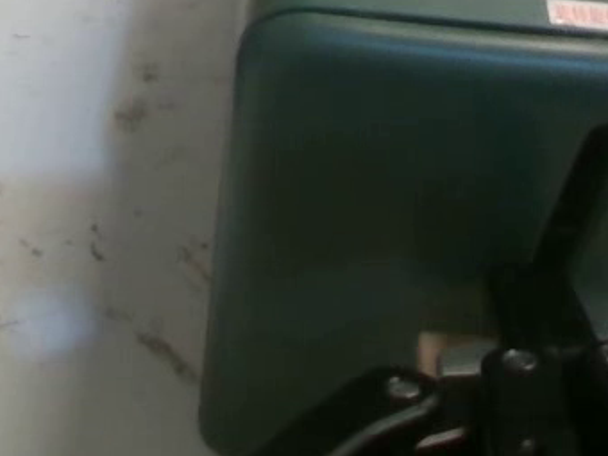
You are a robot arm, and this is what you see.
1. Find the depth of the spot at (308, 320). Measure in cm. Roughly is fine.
approx. 22 cm
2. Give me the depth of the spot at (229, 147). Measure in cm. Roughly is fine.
approx. 19 cm
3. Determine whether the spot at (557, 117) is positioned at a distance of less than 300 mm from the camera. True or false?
true
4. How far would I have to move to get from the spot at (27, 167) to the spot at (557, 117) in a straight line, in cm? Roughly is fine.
approx. 21 cm
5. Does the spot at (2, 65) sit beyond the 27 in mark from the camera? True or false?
false
